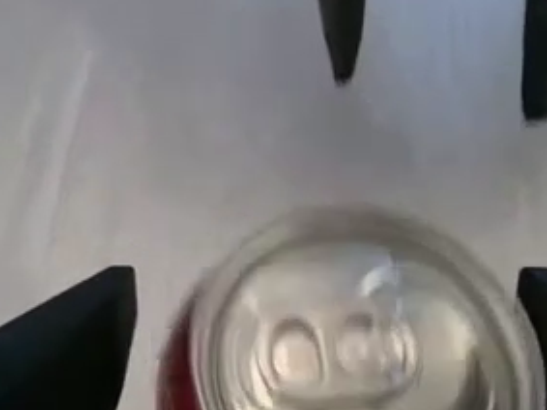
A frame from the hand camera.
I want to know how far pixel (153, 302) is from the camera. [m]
The camera is 0.23 metres from pixel (153, 302).
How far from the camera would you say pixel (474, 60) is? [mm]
332 millimetres or so.
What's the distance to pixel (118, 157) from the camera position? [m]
Depth: 0.27 metres.
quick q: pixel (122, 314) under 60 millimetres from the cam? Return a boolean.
False
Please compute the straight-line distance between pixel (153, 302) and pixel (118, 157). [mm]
72 millimetres
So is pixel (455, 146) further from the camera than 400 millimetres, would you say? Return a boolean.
False
